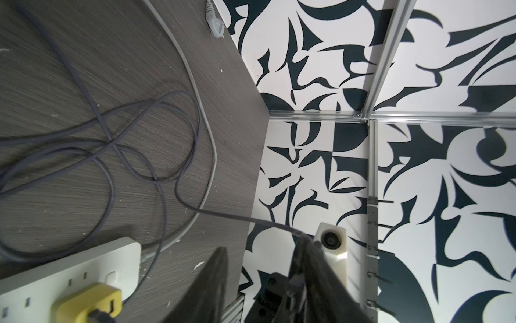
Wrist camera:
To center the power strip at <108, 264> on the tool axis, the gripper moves 19.4 cm left and 12.7 cm down.
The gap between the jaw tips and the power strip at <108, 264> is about 24.6 cm.
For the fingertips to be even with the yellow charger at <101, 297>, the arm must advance 4.1 cm.
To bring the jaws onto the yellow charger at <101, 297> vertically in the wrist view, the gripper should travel 11.8 cm down.
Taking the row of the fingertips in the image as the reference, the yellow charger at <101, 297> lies below it.
